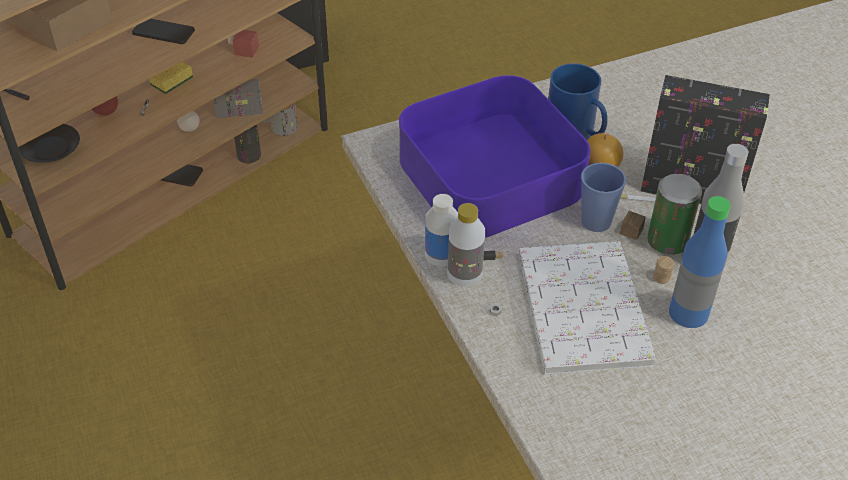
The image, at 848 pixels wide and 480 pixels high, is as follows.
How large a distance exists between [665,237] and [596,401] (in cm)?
31.6

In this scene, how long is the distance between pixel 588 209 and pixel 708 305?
253 mm

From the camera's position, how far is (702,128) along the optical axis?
1719 millimetres

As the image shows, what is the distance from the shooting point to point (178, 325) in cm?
262.1

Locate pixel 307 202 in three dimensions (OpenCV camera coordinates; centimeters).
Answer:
(-31.0, -10.0, 291.5)

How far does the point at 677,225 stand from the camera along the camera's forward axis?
1.693m

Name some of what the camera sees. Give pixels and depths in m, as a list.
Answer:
- bottle (466, 247): 1.634 m
- cup (600, 195): 1.709 m

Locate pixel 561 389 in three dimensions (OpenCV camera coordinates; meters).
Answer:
(0.196, 0.213, 1.564)

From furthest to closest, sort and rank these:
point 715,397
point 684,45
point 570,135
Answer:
point 684,45 → point 570,135 → point 715,397

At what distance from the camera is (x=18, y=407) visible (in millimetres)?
2454

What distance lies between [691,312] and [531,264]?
25.4 centimetres

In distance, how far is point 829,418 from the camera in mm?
1532

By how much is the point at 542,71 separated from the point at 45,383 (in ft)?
5.540

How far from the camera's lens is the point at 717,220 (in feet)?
4.922

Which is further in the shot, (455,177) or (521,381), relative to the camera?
(455,177)

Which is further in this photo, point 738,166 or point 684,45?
point 684,45

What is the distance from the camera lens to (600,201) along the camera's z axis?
1.720m

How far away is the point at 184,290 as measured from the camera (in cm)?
269.8
